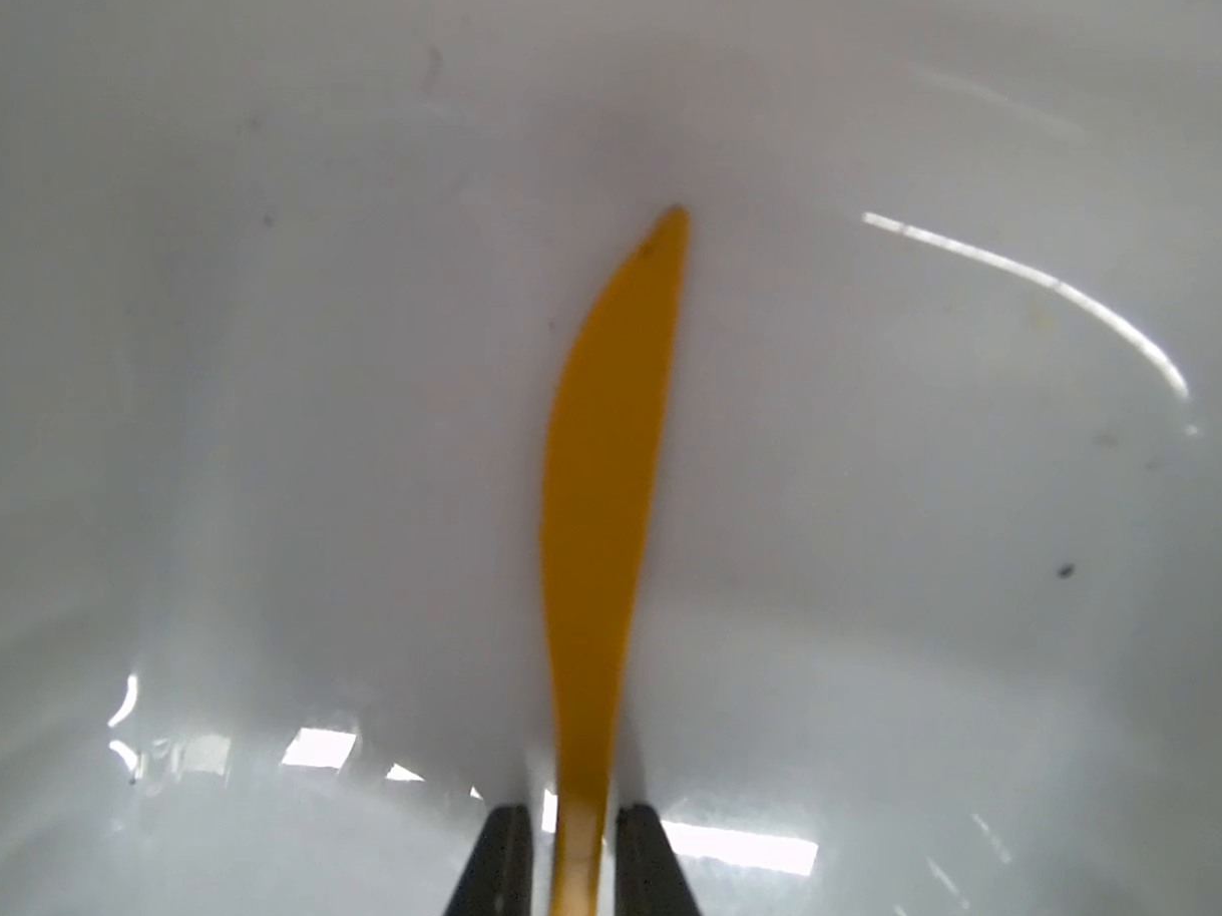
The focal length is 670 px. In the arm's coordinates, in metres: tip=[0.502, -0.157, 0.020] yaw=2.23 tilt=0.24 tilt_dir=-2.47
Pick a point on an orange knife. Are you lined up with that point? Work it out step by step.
Orange knife: pixel (598, 528)
Spot straight below the gripper: (560, 837)
Gap right in the picture ≈ 0.005 m
Gap up in the picture ≈ 0.044 m
Picture right, in the arm's axes = (cos(yaw), sin(yaw)) = (cos(2.23), sin(2.23)) = (-0.612, 0.790)
Picture up, in the arm's axes = (-sin(yaw), cos(yaw)) = (-0.790, -0.612)
Move = gap right · picture right + gap up · picture up = 0.005 · (-0.612, 0.790) + 0.044 · (-0.790, -0.612) = (-0.038, -0.023) m
Target = tip + move = (0.502, -0.157) + (-0.038, -0.023) = (0.464, -0.180) m
Distance to move = √((-0.038)² + (-0.023)²) = 0.044 m
Lined up (within 0.02 m)? 0.044 ≥ 0.02, so no
